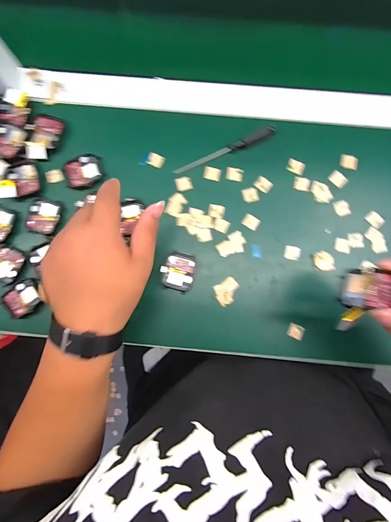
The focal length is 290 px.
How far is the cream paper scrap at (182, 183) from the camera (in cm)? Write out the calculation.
Edges: (175, 186), (191, 181)
Actual size ≈ 2.1 cm
Size in pixels = sqrt((191 - 175)^2 + (186 - 181)^2) = 17 px
Depth = focal length * actual size / size in pixels = 290 * 2.1 / 17 = 35.8 cm
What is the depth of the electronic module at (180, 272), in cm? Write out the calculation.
Edges: (177, 252), (177, 290)
Actual size ≈ 4.7 cm
Size in pixels = 290 - 252 = 38 px
Depth = focal length * actual size / size in pixels = 290 * 4.7 / 38 = 35.9 cm
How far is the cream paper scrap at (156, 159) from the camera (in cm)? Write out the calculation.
Edges: (147, 156), (163, 164)
Actual size ≈ 2.3 cm
Size in pixels = sqrt((163 - 147)^2 + (164 - 156)^2) = 18 px
Depth = focal length * actual size / size in pixels = 290 * 2.3 / 18 = 37.1 cm
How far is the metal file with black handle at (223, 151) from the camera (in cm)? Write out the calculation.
Edges: (178, 174), (274, 127)
Actual size ≈ 13.3 cm
Size in pixels = sqrt((274 - 178)^2 + (174 - 127)^2) = 107 px
Depth = focal length * actual size / size in pixels = 290 * 13.3 / 107 = 36.0 cm
